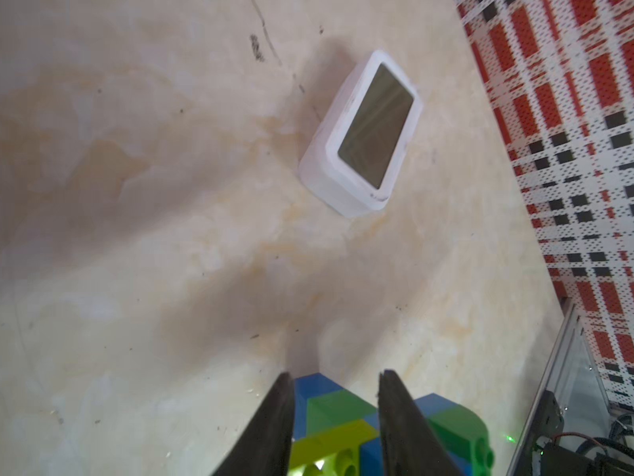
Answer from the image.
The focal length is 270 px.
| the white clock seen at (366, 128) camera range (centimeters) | 22.1 |
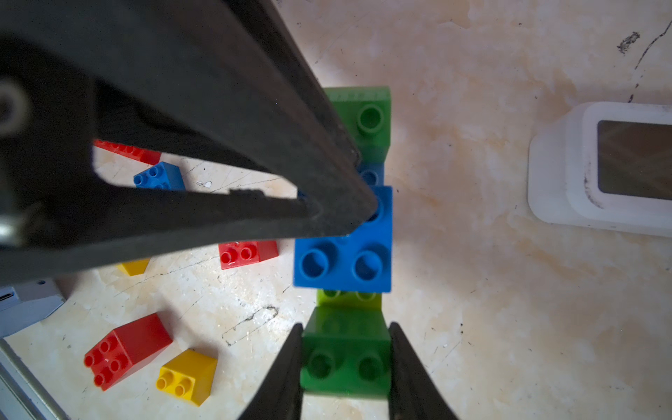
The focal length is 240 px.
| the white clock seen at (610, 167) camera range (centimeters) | 14.8 |
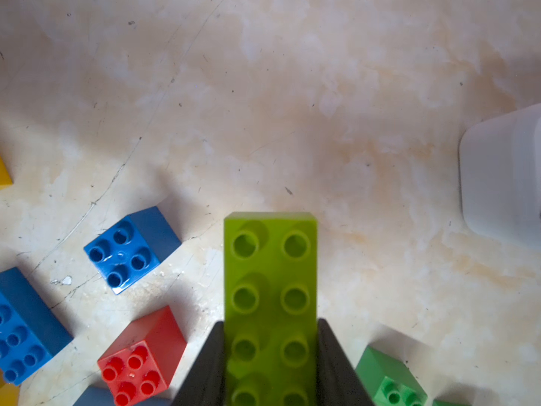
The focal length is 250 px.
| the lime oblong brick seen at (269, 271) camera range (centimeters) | 8.0 |
